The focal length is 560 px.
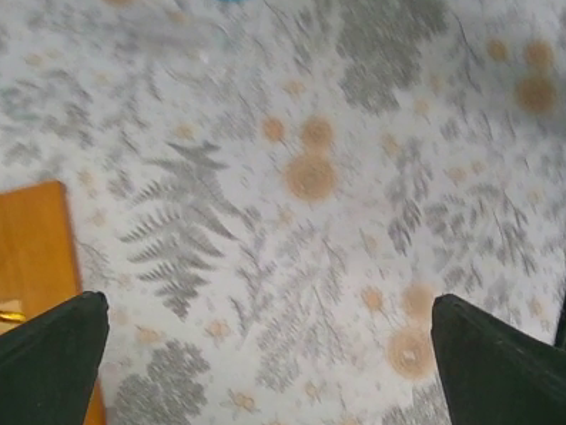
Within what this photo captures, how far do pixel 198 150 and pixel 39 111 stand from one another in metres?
0.154

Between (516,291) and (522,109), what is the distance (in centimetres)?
16.7

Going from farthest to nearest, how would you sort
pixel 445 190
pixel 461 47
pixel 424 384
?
pixel 461 47
pixel 445 190
pixel 424 384

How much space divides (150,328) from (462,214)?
0.284m

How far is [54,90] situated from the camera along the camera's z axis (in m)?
0.516

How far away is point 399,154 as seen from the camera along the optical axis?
0.496 meters

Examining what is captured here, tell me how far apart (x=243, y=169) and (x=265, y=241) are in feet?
0.226

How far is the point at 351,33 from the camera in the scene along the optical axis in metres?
0.527

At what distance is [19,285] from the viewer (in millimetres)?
450

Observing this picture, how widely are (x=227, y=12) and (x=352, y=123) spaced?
163 mm

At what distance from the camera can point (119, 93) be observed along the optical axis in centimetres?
51.5

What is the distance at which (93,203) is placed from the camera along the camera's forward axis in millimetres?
488

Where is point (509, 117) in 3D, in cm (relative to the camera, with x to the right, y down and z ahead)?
(20.5, -8.5, 50.4)

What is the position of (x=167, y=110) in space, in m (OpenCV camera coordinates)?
(-0.105, -0.093, 0.509)

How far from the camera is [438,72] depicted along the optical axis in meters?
0.516

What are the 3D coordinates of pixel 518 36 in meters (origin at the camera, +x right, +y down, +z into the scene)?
(0.221, -0.165, 0.524)

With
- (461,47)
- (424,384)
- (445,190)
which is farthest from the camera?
(461,47)

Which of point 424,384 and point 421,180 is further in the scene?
point 421,180

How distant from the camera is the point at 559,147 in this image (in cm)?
49.6

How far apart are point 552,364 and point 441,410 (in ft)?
1.249

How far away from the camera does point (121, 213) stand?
0.486m

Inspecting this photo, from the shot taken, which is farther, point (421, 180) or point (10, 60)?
point (10, 60)

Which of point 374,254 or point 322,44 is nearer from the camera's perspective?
point 374,254
